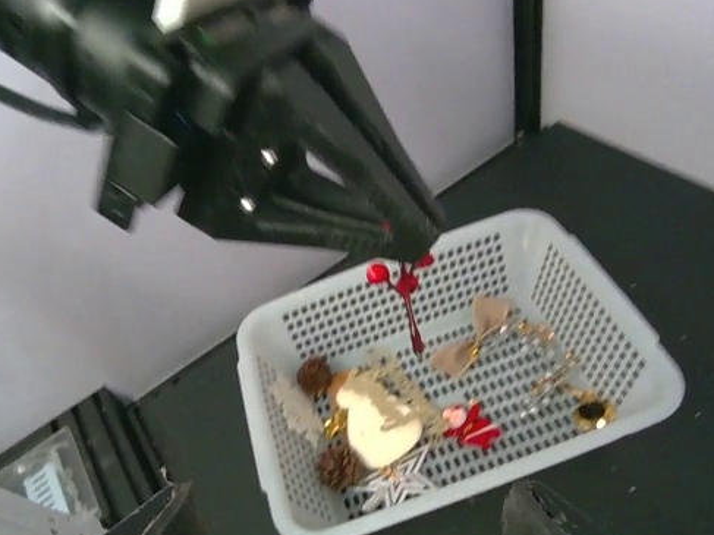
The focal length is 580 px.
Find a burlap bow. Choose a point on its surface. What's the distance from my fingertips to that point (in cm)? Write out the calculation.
Where the fingertips would meet: pixel (353, 512), depth ≈ 9.6 cm
Burlap bow: pixel (455, 358), depth ≈ 61.6 cm
Forward = object depth - fingertip depth = 61.6 - 9.6 = 52.0 cm
Right of the fingertips ≈ 12.4 cm
Down from the fingertips ≈ 1.6 cm
Distance = √(forward² + right² + down²) = √(52.0² + 12.4² + 1.6²) = 53.5 cm
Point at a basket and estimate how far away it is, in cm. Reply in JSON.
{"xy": [513, 255], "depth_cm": 62.0}
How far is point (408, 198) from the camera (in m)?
0.192
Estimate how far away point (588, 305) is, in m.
0.537
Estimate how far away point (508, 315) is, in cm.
63.9
